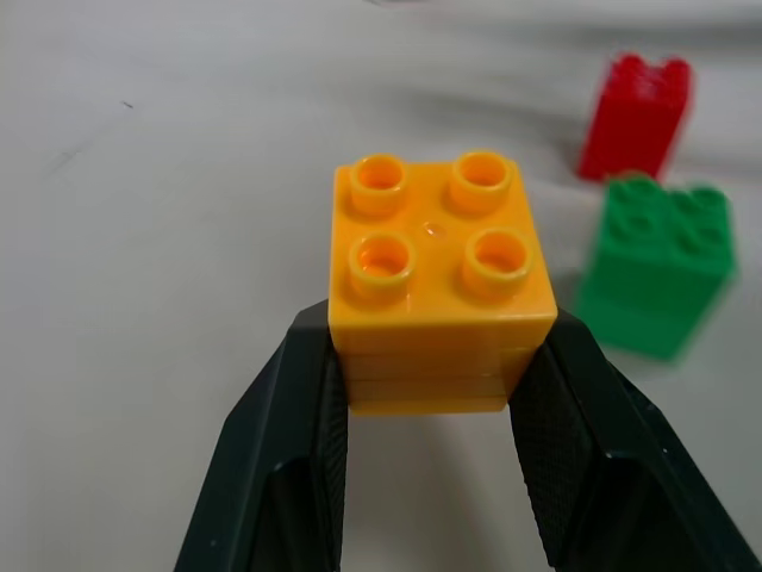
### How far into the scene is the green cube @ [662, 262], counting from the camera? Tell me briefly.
The green cube @ [662, 262] is at a depth of 0.113 m.

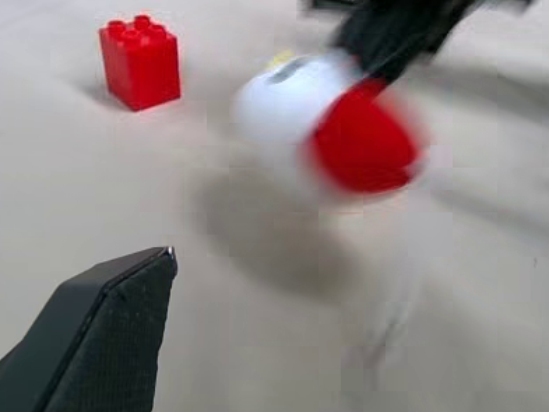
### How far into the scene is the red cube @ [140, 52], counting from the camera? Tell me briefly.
The red cube @ [140, 52] is at a depth of 0.292 m.

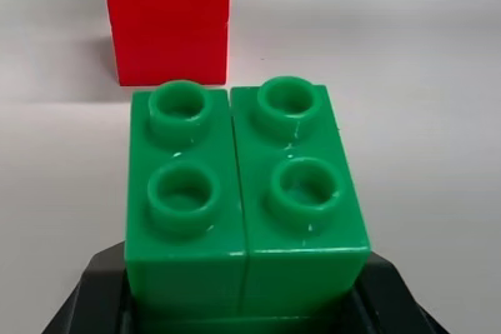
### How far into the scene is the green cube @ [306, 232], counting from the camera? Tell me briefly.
The green cube @ [306, 232] is at a depth of 0.067 m.

